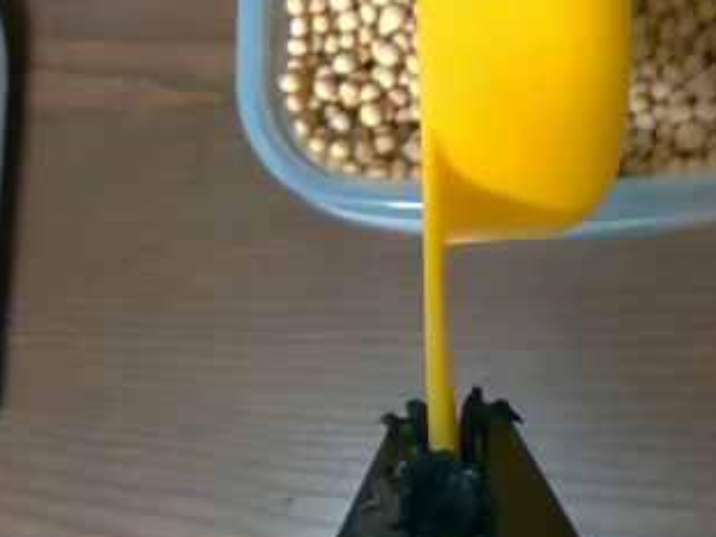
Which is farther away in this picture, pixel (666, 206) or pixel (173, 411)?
pixel (173, 411)
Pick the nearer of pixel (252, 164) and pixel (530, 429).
pixel (530, 429)
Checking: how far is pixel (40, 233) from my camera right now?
32.7 cm
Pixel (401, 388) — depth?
26.4 cm
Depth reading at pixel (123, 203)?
31.2 cm
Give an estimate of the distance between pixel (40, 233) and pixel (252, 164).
10.3 cm
